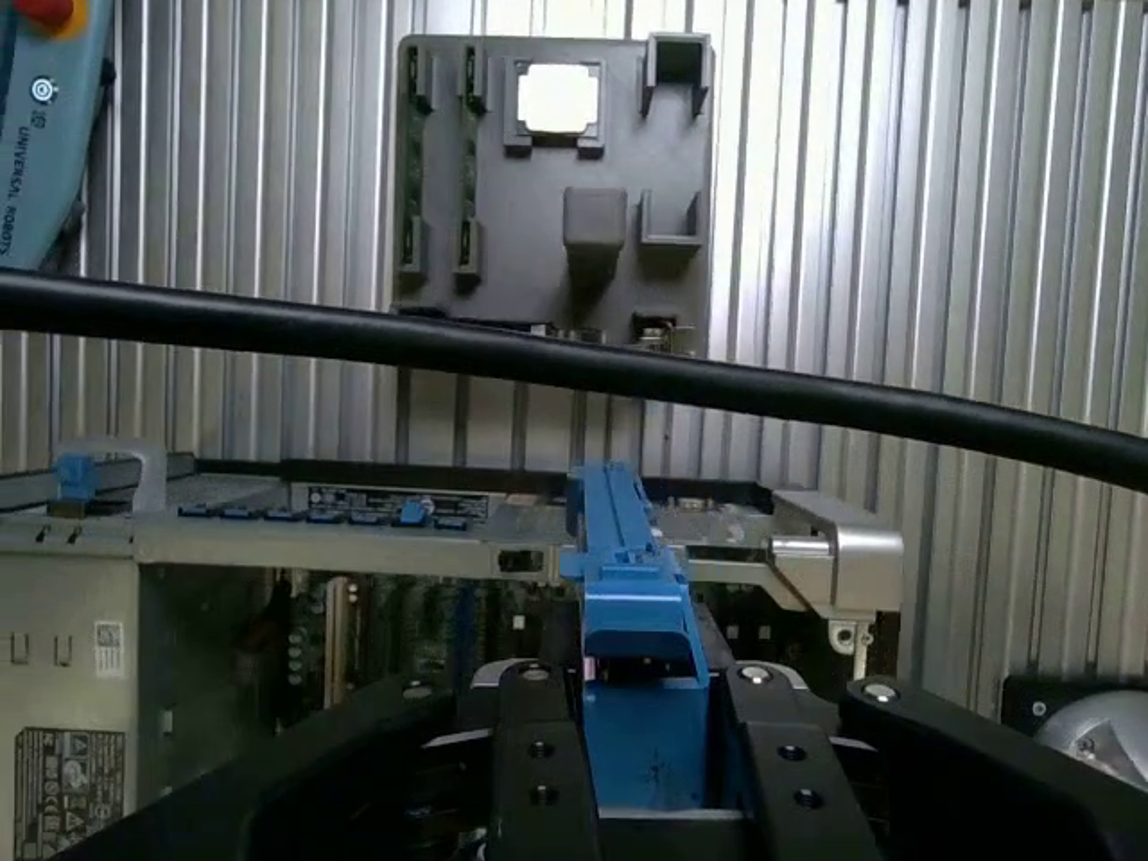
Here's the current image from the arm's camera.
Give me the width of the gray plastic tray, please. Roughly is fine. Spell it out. Two hundred two millimetres
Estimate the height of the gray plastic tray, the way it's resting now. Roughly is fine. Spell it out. One hundred forty-seven millimetres
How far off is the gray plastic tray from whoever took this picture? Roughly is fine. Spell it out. Four hundred fifty-nine millimetres
